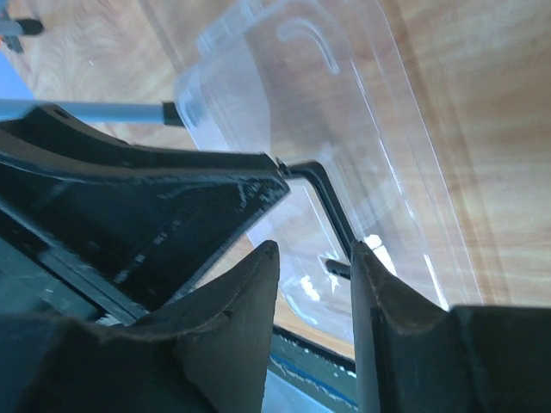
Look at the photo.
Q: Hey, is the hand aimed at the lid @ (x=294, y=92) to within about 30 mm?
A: yes
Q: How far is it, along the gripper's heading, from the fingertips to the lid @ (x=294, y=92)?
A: That'd be 93 mm.
